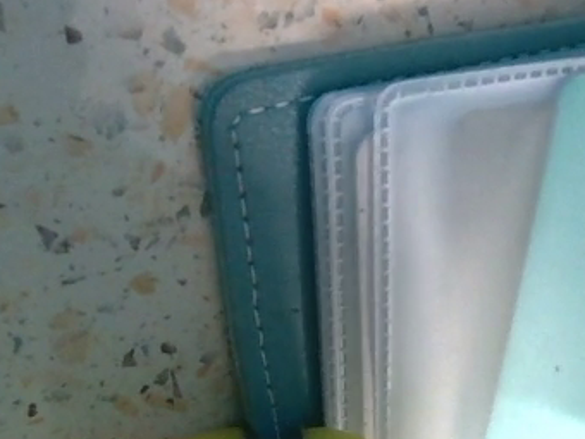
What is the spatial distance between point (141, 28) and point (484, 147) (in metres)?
0.041

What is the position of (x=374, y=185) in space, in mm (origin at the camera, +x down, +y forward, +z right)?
(-4, 77, 9)

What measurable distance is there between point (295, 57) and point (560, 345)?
0.054 m

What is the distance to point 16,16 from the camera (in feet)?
0.198

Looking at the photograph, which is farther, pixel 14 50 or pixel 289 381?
pixel 289 381

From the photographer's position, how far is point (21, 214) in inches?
2.63

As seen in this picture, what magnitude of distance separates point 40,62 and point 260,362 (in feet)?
0.143

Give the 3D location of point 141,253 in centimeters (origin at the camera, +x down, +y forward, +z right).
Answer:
(0.4, 7.5, -1.7)

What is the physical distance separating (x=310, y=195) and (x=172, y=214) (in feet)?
0.052

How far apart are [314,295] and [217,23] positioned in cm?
3.4

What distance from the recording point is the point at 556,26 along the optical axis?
0.287 feet

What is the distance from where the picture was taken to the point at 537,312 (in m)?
0.090

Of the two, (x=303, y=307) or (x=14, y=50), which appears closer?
(x=14, y=50)

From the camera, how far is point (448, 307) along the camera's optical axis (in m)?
0.085

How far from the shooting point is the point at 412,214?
0.079 meters

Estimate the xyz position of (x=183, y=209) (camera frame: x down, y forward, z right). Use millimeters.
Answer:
(-1, 75, -12)

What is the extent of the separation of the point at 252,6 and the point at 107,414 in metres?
0.050

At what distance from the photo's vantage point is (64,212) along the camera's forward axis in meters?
0.069

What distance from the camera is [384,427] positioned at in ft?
0.298

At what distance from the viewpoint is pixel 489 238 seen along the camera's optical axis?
3.28 inches
